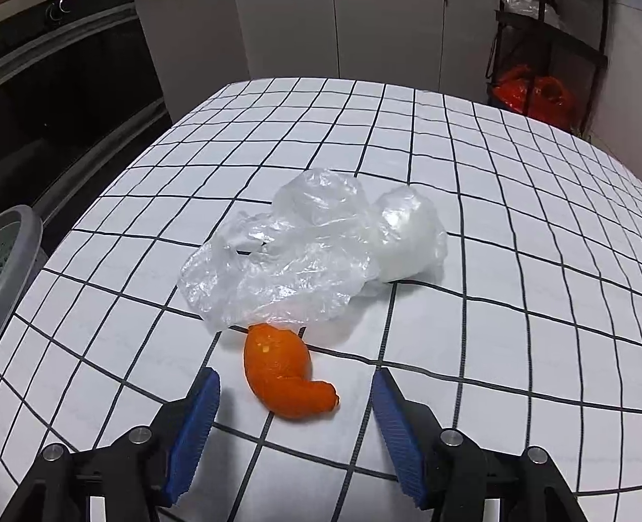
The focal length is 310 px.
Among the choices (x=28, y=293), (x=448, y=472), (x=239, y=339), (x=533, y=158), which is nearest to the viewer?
(x=448, y=472)

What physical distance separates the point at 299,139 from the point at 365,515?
10.98 inches

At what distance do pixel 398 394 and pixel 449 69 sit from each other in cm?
111.2

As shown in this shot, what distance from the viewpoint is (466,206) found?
200 millimetres

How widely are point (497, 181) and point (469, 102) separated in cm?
19.1

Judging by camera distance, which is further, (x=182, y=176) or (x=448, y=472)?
(x=182, y=176)

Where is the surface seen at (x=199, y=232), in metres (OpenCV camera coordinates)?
(-0.079, -0.020, 0.193)

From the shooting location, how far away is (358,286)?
0.13 m

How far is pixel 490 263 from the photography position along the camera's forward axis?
166mm

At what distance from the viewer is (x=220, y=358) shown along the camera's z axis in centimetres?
13.3

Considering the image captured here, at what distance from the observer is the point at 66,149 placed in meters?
0.42

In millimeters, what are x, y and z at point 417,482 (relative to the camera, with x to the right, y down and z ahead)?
(26, 53, 60)

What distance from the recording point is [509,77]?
64.1cm

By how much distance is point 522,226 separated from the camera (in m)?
0.19

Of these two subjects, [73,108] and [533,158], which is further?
[73,108]

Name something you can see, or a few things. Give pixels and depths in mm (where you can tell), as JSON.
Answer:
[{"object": "white checked tablecloth", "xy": [520, 212], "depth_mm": 199}, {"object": "basket", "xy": [25, 242]}, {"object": "orange peel", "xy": [283, 379], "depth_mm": 109}, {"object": "crumpled clear plastic bag", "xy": [308, 252]}]

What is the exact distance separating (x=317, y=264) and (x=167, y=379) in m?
0.09

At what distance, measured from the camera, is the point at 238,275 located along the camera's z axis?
0.14 metres
